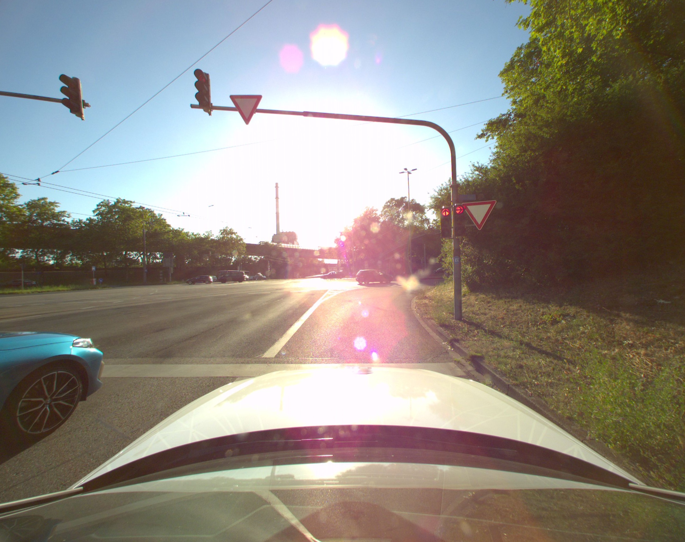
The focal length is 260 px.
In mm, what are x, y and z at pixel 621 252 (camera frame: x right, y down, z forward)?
(6087, -372, 5691)

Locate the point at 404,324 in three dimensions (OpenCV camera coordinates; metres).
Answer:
(1.60, 1.51, 7.21)

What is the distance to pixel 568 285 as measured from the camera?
668 centimetres

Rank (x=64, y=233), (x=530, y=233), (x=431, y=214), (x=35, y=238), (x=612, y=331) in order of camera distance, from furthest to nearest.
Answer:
(x=64, y=233) > (x=35, y=238) > (x=431, y=214) > (x=530, y=233) > (x=612, y=331)

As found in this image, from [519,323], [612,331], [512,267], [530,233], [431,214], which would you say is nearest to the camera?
[612,331]

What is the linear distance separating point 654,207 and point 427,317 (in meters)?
5.84

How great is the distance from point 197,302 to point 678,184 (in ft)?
59.1

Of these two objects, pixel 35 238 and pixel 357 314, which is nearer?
pixel 357 314

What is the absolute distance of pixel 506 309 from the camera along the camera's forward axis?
693 centimetres

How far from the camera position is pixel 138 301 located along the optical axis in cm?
1530

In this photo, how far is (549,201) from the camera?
7.94 meters

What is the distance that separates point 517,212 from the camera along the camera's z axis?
811 centimetres

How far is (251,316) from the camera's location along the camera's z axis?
876 centimetres

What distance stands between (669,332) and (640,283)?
200 centimetres

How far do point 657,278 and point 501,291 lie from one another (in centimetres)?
392

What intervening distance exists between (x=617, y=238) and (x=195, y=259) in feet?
255

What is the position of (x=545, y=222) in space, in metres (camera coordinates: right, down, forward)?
(5.97, -1.38, 7.72)

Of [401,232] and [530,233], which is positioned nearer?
[530,233]

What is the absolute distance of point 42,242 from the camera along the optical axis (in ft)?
163

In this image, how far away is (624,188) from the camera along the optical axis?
631 centimetres

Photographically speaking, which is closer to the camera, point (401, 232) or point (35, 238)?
point (35, 238)

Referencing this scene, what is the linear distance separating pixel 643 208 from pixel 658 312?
333 cm

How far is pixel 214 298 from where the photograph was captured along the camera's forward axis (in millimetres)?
15725
